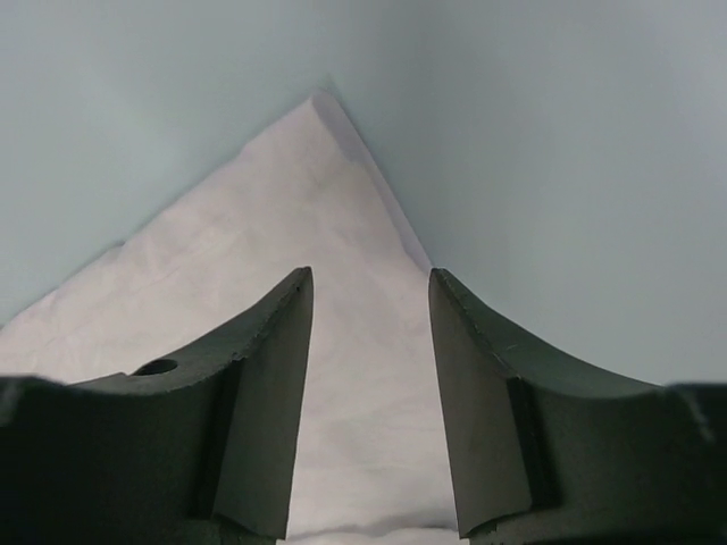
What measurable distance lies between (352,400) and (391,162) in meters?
0.129

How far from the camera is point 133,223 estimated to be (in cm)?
26.8

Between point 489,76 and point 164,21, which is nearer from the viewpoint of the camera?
point 489,76

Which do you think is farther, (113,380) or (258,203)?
(258,203)

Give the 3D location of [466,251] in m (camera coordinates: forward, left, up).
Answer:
(0.204, -0.048, 0.005)

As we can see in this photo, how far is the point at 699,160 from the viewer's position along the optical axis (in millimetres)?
167

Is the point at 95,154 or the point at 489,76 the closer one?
the point at 489,76

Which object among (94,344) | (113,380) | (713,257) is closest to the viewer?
(113,380)

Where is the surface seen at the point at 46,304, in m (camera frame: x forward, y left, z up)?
(0.312, 0.228, -0.032)

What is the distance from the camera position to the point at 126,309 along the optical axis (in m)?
0.284

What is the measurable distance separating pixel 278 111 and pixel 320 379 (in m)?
0.145

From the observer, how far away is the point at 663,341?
0.602 ft

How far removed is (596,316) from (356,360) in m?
0.120

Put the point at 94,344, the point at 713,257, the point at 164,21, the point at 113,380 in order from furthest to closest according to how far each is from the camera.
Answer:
1. the point at 94,344
2. the point at 164,21
3. the point at 713,257
4. the point at 113,380

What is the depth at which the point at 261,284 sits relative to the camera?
0.803ft

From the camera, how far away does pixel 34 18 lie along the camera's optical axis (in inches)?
10.28

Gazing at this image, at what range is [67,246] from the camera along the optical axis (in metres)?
0.292

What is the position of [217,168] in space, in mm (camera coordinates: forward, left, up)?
(240, 79, 51)

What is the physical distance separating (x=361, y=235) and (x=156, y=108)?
13.9 centimetres

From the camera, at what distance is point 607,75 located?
17.2cm

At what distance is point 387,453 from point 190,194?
184 millimetres

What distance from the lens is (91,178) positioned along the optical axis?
10.72 inches
